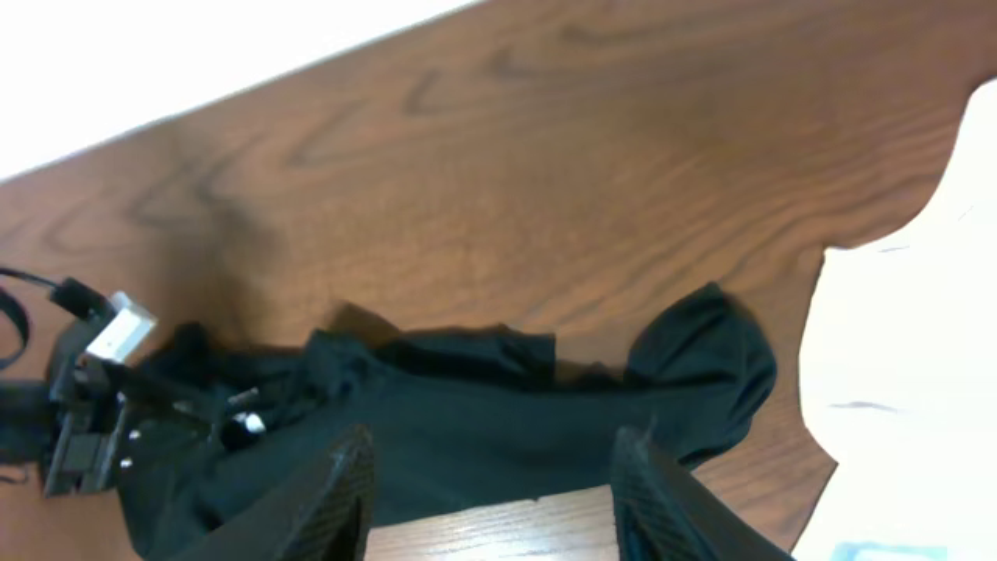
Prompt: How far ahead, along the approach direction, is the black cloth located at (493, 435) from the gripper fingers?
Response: 25 cm

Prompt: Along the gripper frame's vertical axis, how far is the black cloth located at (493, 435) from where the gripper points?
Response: down: 22 cm

